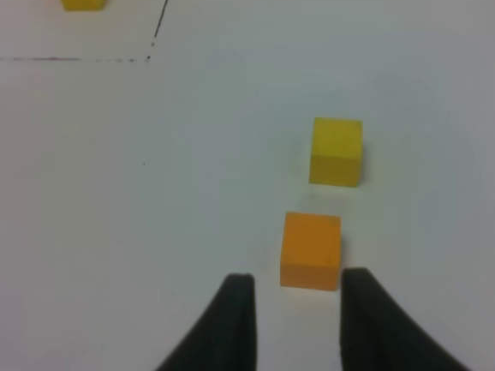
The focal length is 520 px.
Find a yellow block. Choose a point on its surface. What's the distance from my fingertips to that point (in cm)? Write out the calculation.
Where the fingertips would meet: pixel (286, 296), depth ≈ 12.0 cm
Yellow block: pixel (336, 151), depth ≈ 41.3 cm
Forward = object depth - fingertip depth = 41.3 - 12.0 = 29.3 cm
Right of the fingertips ≈ 4.5 cm
Down from the fingertips ≈ -4.2 cm
Total distance = sqrt(forward^2 + right^2 + down^2) = sqrt(29.3^2 + 4.5^2 + (-4.2)^2) = 29.9 cm
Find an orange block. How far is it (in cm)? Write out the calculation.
Location: (310, 250)
Edges: (308, 288), (314, 214)
Size in the image = sqrt((314 - 308)^2 + (288 - 214)^2) = 74 px
Actual size ≈ 5.3 cm
Distance from the camera = focal length * actual size / size in the image = 520 * 5.3 / 74 = 37.2 cm
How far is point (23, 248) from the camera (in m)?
0.405
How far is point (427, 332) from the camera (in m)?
0.363
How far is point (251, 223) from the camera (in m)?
0.419
